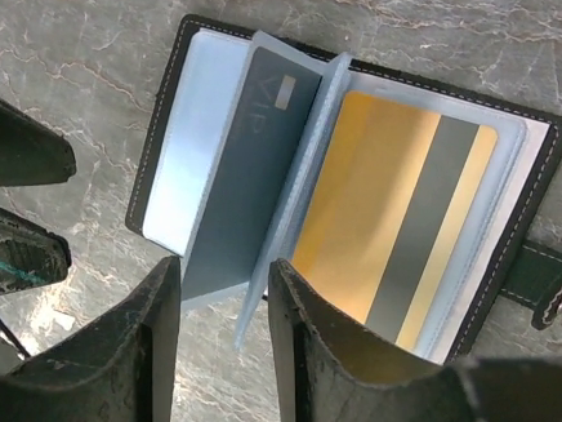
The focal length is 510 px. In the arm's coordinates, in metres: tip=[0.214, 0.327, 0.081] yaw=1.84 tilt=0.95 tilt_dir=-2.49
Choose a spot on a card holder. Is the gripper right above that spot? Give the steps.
Card holder: pixel (522, 178)
Spot straight below the gripper: (286, 251)
Error right in the image ≈ 0.081 m
Error up in the image ≈ 0.026 m
Image right, in the arm's axes = (cos(yaw), sin(yaw)) = (cos(1.84), sin(1.84)) = (-0.266, 0.964)
Image up, in the arm's axes = (-sin(yaw), cos(yaw)) = (-0.964, -0.266)
Move = error right · image right + error up · image up = 0.081 · (-0.266, 0.964) + 0.026 · (-0.964, -0.266) = (-0.047, 0.071) m
Target = tip + move = (0.214, 0.327) + (-0.047, 0.071) = (0.167, 0.398) m
Length of the move = √((-0.047)² + 0.071²) = 0.085 m
Lined up (within 0.02 m)? 0.085 ≥ 0.02, so no
